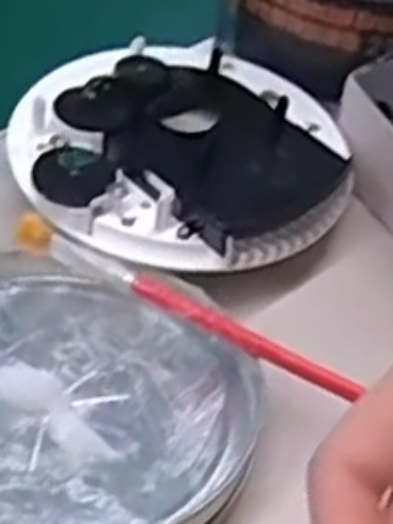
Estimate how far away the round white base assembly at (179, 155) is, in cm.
37.2
